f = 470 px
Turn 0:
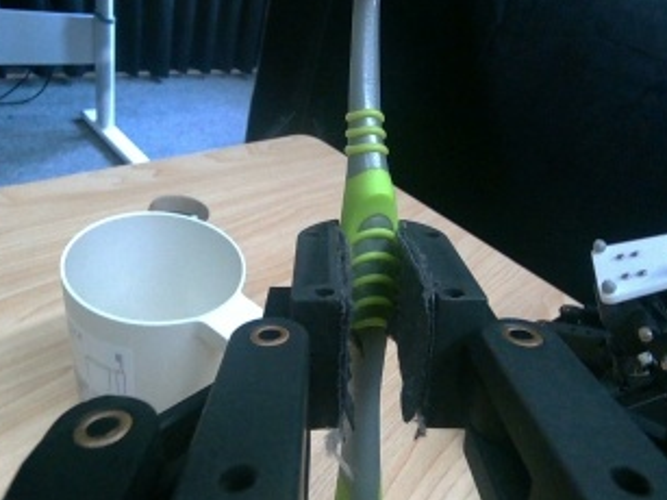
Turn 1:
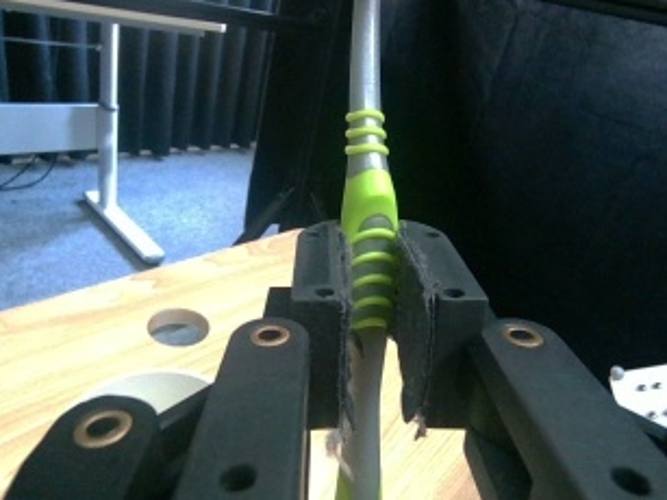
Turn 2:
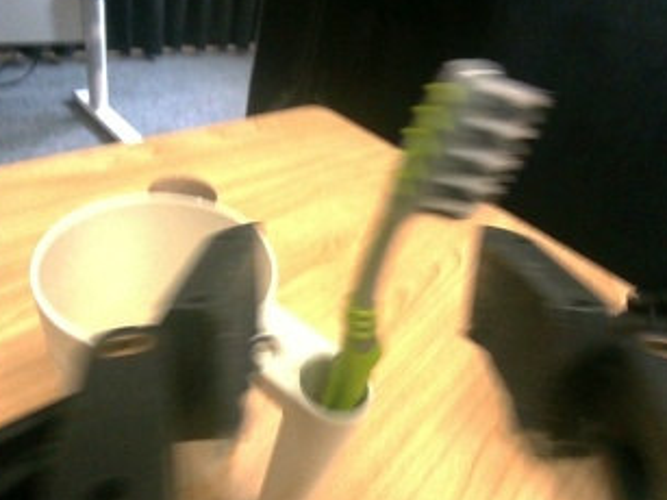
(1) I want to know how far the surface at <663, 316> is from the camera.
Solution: 10.7 inches.
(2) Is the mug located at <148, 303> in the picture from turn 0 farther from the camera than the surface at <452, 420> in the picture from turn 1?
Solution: Yes.
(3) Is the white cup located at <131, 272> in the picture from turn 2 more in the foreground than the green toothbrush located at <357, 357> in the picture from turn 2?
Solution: No.
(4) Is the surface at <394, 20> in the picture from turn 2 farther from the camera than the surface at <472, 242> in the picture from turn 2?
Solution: Yes.
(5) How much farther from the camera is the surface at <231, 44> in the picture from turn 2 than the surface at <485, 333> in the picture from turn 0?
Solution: 97.0 inches.
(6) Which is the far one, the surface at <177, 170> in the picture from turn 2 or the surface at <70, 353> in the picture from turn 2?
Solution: The surface at <177, 170> in the picture from turn 2.
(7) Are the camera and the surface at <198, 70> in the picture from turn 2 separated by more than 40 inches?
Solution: Yes.
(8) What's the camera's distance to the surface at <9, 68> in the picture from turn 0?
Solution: 75.3 inches.
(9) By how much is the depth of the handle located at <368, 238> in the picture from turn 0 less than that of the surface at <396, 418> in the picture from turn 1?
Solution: 10.1 inches.
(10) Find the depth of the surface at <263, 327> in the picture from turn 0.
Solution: 3.0 inches.
